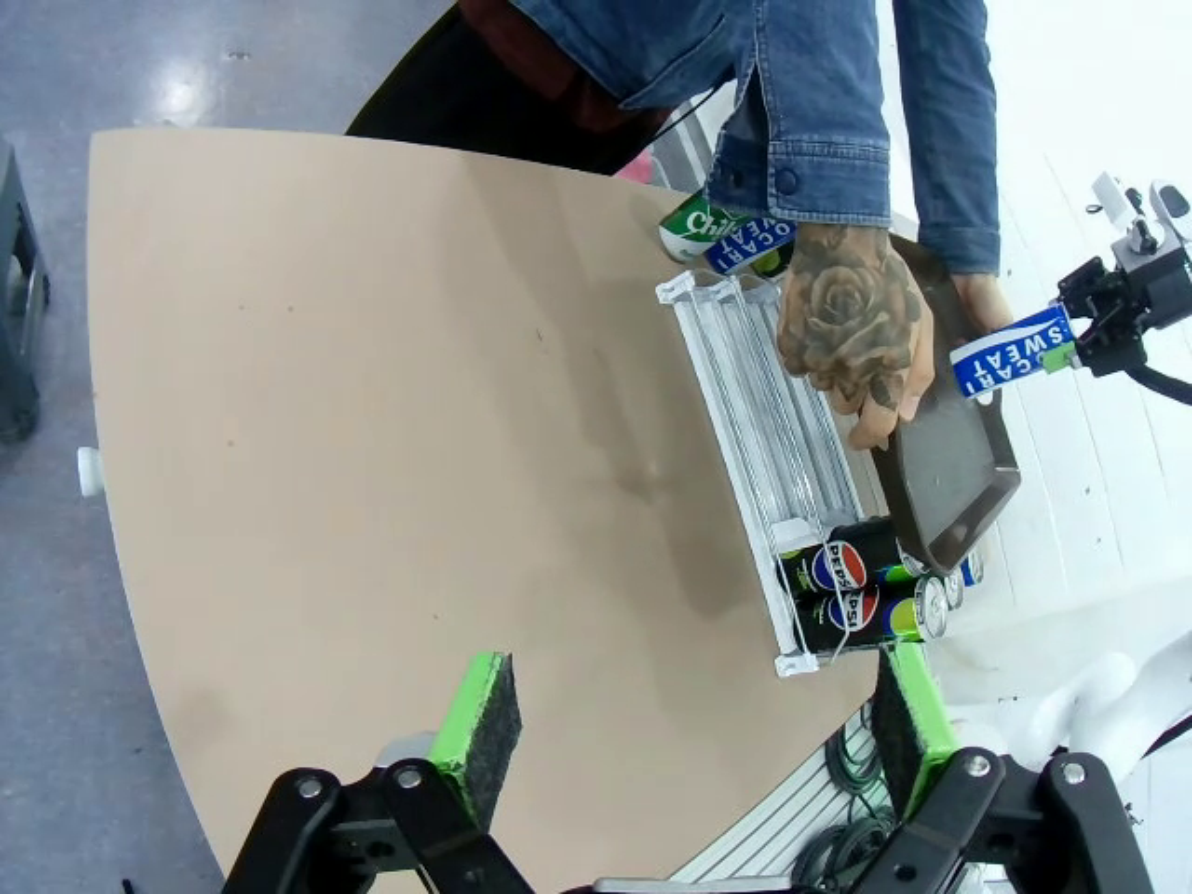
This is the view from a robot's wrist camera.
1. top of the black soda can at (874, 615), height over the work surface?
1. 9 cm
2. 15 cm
2
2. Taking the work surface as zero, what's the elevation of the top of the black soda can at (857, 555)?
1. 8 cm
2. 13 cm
2
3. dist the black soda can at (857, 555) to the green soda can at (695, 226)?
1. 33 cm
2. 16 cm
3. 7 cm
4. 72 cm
1
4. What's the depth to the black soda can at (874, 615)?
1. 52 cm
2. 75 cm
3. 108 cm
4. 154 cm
1
